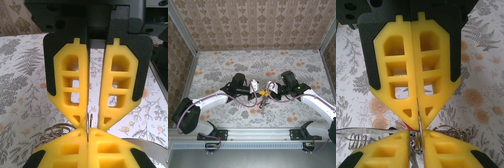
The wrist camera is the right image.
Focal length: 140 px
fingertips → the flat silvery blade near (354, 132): 18.9 cm
